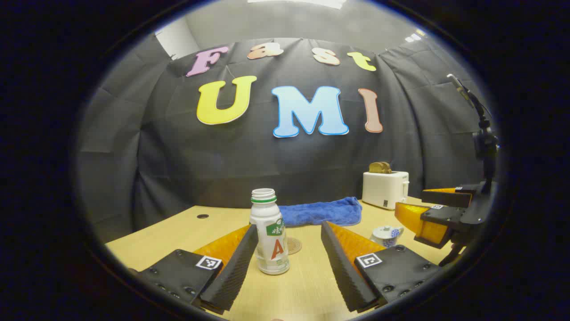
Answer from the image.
- Distance of pixel (237, 123) relative to the small round coaster seen at (294, 245)? Round it. Tell me briefly.
- Around 62 cm, point to point.
- does pixel (387, 181) sit closer to the lens than the small round coaster seen at (294, 245) does
- No
- Along the viewing direction, how far away is pixel (227, 111)? Round it. Tell me briefly.
- 62 cm.
- Depth of pixel (298, 267) from the viewer? Round it. Tell me briefly.
- About 20 cm.
- What is the distance between the camera and pixel (204, 151)? Round it. Answer in a sentence.
- Its depth is about 64 cm.
